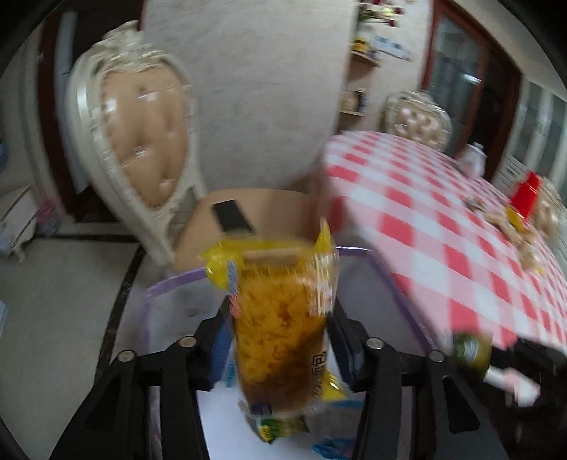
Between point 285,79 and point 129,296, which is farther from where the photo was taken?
point 129,296

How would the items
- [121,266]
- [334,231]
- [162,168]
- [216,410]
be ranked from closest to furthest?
[216,410] < [334,231] < [162,168] < [121,266]

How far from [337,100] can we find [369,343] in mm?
1125

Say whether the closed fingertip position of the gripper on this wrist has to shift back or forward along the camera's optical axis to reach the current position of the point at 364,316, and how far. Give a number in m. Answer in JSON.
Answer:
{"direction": "forward", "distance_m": 0.112}

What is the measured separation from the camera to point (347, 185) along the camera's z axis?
0.34m

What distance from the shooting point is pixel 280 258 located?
10.4 centimetres

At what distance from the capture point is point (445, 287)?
0.20 m

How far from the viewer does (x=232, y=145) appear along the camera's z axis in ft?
3.35

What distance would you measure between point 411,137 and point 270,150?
3.285 feet

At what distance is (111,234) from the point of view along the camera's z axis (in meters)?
1.20

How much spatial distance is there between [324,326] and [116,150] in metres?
0.42

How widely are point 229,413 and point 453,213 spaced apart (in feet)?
1.69

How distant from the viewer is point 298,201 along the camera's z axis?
28.30 inches

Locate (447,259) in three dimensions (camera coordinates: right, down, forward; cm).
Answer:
(23.0, 2.0, 23.6)

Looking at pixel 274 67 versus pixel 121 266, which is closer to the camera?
pixel 274 67

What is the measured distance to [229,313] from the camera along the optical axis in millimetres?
97

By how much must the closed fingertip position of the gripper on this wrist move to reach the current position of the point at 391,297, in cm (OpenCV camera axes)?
(11.5, 1.9, 7.0)

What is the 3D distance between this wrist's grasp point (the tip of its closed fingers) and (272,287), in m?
0.04

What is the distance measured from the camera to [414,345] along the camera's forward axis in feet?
0.58

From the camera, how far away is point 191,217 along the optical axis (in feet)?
2.10

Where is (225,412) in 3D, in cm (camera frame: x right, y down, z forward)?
(-6.1, 18.7, 18.5)

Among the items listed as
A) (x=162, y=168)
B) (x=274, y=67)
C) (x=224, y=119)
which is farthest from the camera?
(x=224, y=119)

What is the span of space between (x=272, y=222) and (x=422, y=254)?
440mm

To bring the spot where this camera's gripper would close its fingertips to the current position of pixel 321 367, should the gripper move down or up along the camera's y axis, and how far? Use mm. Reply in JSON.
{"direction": "down", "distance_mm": 30}

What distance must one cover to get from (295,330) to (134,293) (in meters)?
1.17

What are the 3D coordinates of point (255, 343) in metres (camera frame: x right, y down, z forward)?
(-0.012, 0.047, 0.096)

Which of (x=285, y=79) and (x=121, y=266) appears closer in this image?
(x=285, y=79)
